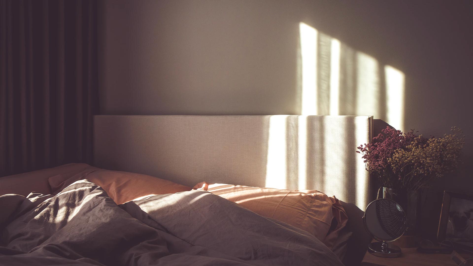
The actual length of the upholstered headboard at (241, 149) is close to 1.4 m.
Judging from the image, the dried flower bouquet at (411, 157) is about 0.4 m long.
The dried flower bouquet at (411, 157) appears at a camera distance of 1.5 m.
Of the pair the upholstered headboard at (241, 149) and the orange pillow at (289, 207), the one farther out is the upholstered headboard.
